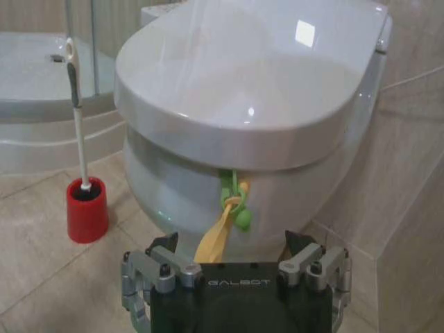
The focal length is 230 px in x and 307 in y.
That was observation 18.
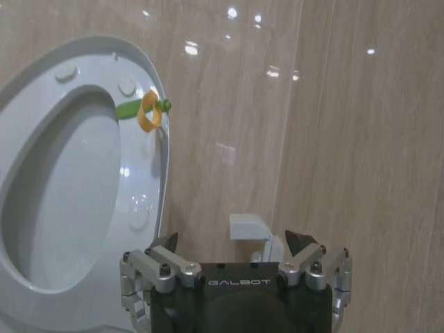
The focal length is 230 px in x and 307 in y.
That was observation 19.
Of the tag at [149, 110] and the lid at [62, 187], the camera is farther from the lid.
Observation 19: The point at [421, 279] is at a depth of 216 mm.
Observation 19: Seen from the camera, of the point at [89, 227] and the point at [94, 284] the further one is the point at [89, 227].
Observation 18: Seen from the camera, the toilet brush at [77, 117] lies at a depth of 575 mm.
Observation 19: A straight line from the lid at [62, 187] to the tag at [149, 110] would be 243 mm long.
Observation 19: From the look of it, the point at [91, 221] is 453 mm from the camera.
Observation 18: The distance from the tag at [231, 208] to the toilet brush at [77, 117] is 527 mm.
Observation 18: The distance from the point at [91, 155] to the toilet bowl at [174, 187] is 645 mm.
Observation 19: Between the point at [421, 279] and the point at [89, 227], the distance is 519 mm.
